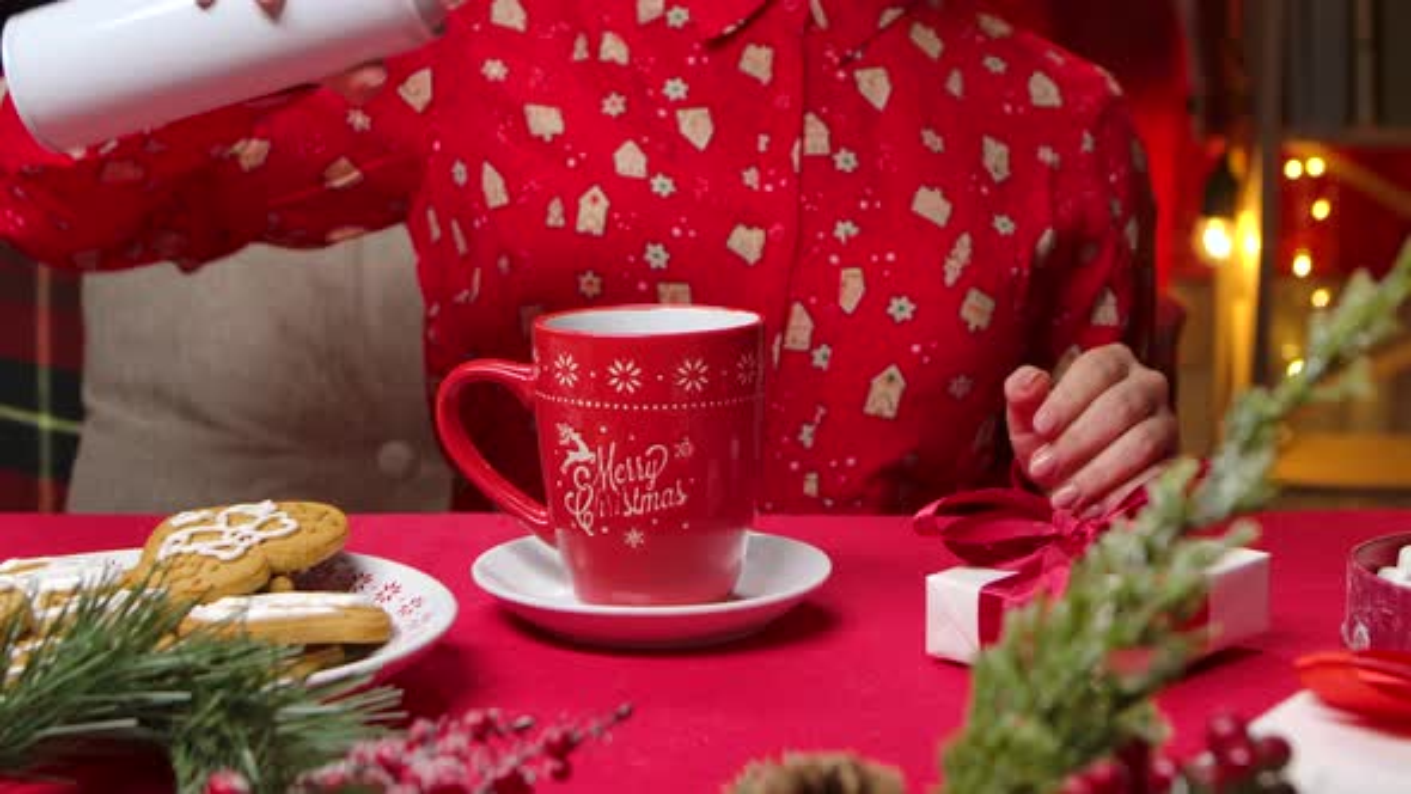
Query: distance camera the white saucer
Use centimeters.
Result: ~101.4 cm
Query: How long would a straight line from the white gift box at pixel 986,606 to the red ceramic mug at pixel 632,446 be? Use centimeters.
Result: ~15.0 cm
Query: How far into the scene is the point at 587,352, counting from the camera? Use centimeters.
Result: ~102.6 cm
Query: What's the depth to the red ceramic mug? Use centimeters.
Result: ~102.4 cm
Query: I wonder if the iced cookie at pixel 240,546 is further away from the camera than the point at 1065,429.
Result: no
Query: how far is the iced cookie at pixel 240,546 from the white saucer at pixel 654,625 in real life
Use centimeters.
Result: ~16.0 cm
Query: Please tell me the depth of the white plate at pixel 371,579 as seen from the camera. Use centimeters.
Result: ~105.1 cm
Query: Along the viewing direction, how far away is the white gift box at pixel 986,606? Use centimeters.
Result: ~99.4 cm
